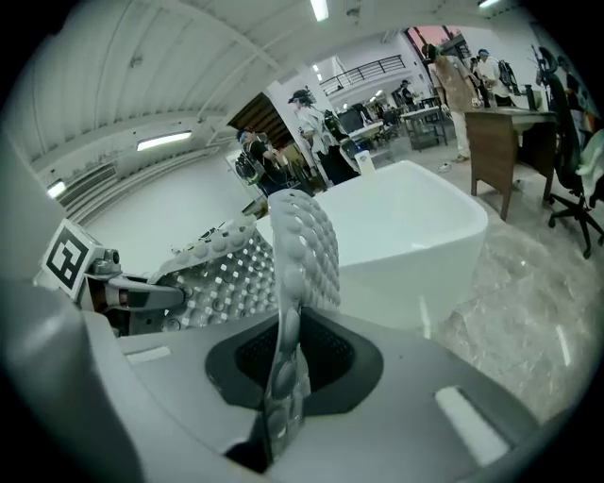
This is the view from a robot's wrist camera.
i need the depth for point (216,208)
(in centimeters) Approximately 366 cm.
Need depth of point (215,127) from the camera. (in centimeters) Approximately 272 cm.
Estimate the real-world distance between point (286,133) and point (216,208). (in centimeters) Approximately 315 cm.
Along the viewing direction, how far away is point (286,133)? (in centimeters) Approximately 388 cm.
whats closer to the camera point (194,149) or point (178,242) Point (178,242).
